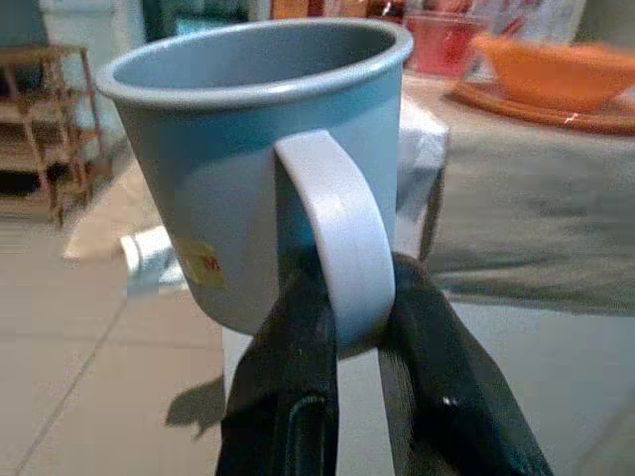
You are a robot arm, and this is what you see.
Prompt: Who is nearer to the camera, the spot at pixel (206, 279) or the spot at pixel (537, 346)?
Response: The spot at pixel (206, 279).

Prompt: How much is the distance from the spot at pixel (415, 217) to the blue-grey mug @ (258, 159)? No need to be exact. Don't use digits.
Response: Three hundred seventeen millimetres.

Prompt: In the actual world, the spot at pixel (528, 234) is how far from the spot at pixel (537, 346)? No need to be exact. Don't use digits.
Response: One hundred ninety millimetres.

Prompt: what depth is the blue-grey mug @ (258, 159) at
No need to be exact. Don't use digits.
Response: Eighty-nine millimetres.

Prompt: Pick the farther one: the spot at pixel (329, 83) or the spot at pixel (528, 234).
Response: The spot at pixel (528, 234).

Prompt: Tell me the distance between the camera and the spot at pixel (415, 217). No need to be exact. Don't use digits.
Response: Three hundred eighty-nine millimetres.

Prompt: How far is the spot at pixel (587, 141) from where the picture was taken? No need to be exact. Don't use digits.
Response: Three hundred forty-three millimetres.

